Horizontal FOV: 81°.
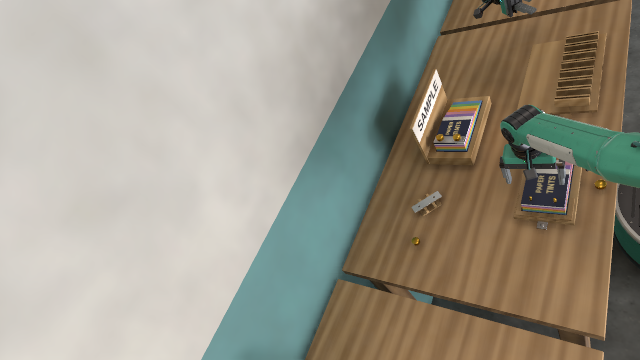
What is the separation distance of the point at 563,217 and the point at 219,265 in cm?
88.0

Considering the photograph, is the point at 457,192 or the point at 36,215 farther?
the point at 457,192

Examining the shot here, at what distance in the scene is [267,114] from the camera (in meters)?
0.970

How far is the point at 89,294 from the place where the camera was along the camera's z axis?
66.6 centimetres

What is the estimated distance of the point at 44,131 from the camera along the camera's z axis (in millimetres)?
603

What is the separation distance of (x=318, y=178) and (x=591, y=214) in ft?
2.400

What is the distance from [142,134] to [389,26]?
1.053 metres

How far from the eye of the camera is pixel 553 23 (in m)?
1.424

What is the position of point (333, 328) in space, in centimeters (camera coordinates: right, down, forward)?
(4.1, 45.1, 113.4)

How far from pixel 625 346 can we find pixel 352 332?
112.6 centimetres

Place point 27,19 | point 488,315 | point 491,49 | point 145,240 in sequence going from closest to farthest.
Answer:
point 27,19, point 145,240, point 491,49, point 488,315

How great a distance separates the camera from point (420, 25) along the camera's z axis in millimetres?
1626

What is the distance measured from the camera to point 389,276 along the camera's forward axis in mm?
1142

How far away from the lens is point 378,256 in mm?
1204

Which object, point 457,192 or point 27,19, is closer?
point 27,19

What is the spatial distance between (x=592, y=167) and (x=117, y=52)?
0.853m

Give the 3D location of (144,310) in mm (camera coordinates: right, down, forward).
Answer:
(-350, 261, 745)

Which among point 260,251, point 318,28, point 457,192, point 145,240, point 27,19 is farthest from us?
point 457,192

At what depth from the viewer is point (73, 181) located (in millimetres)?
638

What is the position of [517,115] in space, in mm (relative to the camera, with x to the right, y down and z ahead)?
(435, -142, 822)

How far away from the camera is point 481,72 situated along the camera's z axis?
1.463 metres

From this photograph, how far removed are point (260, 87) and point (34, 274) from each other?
1.982 feet

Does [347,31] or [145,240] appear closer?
[145,240]
